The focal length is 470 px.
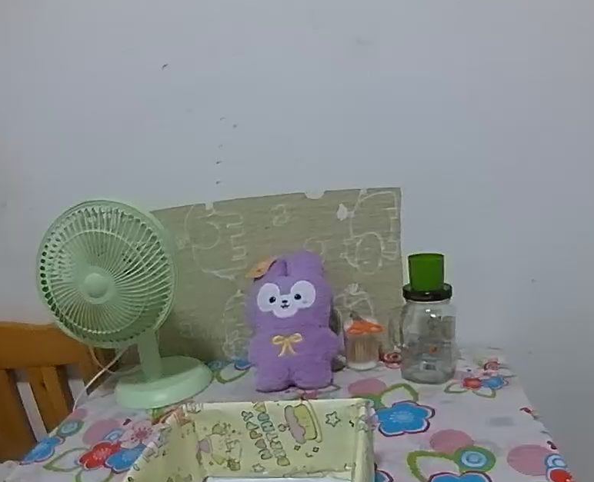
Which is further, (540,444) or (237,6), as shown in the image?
(237,6)

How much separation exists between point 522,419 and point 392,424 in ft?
0.55

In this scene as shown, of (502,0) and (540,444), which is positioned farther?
(502,0)

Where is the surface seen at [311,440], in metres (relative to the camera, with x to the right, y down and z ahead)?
(0.011, 0.193, 0.432)

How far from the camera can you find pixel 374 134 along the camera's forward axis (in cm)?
75.6

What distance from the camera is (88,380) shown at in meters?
0.85

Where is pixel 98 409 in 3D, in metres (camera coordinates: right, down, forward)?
(-0.329, 0.251, 0.687)

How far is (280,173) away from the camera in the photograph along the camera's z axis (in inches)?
30.99

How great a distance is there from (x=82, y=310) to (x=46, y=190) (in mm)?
365

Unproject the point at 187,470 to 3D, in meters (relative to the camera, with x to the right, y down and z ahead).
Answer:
(-0.116, 0.220, 0.423)

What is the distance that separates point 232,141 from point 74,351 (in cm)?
49.7

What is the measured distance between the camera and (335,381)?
69.6cm

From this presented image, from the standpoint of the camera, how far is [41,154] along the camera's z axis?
0.84 m

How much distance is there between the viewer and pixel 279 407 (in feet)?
1.44

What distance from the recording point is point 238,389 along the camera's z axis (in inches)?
27.73

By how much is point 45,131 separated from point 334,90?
0.56m

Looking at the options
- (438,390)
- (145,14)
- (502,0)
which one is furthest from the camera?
(145,14)

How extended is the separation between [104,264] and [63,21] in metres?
0.56

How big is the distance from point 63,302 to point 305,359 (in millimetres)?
370

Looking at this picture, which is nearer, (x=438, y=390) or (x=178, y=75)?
(x=438, y=390)

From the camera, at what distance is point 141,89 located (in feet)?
2.62

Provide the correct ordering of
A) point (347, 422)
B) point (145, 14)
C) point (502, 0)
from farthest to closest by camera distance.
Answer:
1. point (145, 14)
2. point (502, 0)
3. point (347, 422)

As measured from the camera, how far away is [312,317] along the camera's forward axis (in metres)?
0.70
